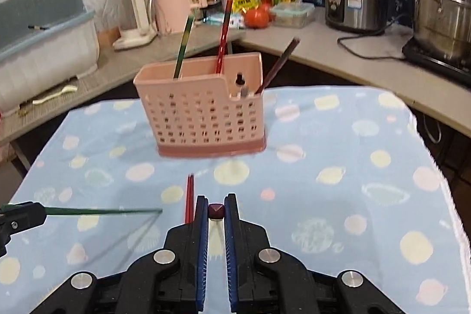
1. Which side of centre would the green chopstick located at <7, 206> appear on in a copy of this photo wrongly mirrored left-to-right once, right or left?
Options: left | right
right
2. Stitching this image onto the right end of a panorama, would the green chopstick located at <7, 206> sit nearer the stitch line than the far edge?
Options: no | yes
yes
